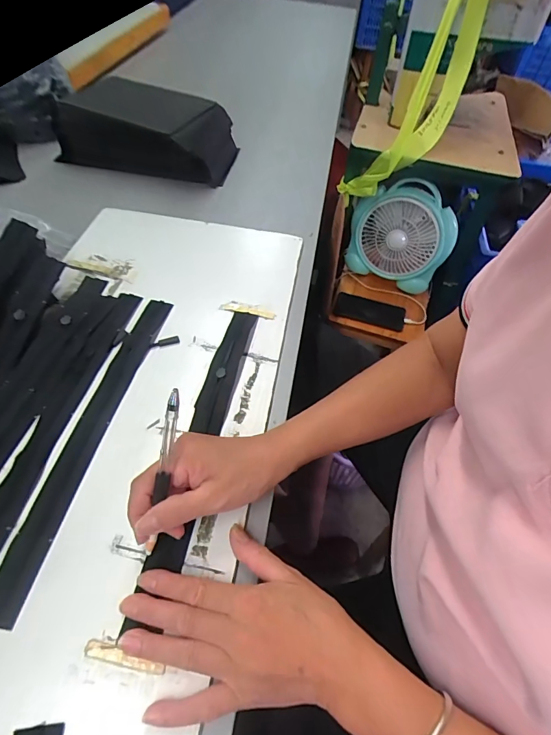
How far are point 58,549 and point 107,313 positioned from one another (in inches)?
10.55

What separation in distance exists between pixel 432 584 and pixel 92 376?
0.370 meters

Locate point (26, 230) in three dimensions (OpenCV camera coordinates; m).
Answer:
(-0.292, -0.161, 0.476)

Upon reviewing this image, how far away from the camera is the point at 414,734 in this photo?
256mm

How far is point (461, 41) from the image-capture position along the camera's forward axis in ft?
2.467

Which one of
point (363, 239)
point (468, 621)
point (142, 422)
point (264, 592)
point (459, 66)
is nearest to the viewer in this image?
point (468, 621)

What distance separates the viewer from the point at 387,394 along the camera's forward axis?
0.387m

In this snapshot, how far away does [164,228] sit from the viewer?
60.4 centimetres

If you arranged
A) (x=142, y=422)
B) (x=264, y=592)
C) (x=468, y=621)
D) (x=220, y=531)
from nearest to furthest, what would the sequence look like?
(x=468, y=621) < (x=264, y=592) < (x=220, y=531) < (x=142, y=422)

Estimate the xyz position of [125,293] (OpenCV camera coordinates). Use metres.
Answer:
(-0.190, -0.094, 0.515)

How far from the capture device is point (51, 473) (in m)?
0.370

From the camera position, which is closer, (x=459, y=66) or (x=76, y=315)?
(x=76, y=315)

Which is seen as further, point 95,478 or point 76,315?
point 76,315

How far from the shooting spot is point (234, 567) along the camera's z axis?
33.6cm

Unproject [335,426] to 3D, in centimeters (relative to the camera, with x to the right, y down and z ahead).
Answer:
(5.5, 5.4, 37.0)

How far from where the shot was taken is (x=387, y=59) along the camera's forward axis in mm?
1031

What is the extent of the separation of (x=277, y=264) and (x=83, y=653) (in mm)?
534

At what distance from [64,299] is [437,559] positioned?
1.603 feet

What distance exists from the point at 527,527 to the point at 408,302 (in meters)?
0.829

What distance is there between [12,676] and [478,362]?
0.387 metres

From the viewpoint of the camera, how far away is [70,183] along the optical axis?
0.724 meters

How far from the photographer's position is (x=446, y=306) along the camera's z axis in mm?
1054

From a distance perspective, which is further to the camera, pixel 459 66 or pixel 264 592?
pixel 459 66
